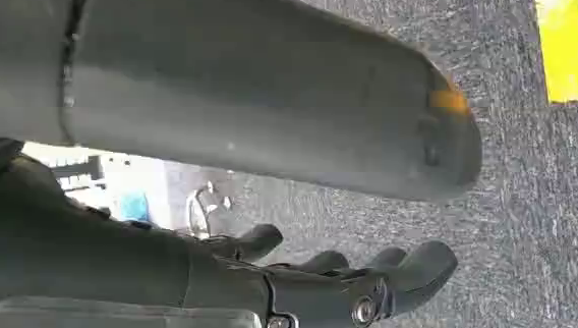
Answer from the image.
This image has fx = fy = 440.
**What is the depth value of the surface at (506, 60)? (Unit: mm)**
603 millimetres.

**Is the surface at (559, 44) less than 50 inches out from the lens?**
Yes.

